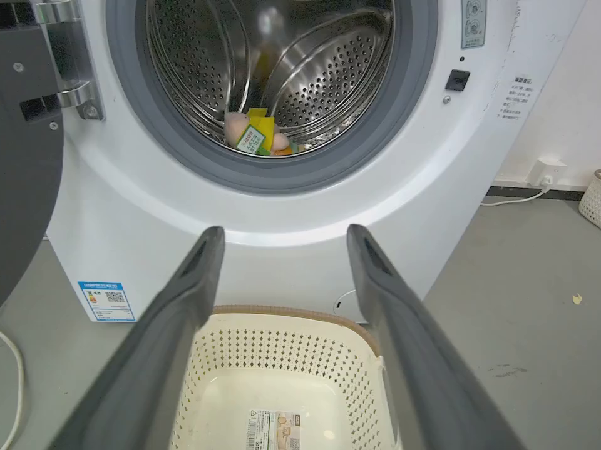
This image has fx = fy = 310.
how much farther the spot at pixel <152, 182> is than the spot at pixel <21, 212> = 11.5 centimetres
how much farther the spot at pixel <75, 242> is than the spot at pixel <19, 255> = 12.9 centimetres
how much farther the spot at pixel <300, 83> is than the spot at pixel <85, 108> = 36.4 centimetres
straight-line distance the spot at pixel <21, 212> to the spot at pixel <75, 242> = 15.6 centimetres
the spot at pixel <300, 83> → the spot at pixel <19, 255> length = 60.0 centimetres
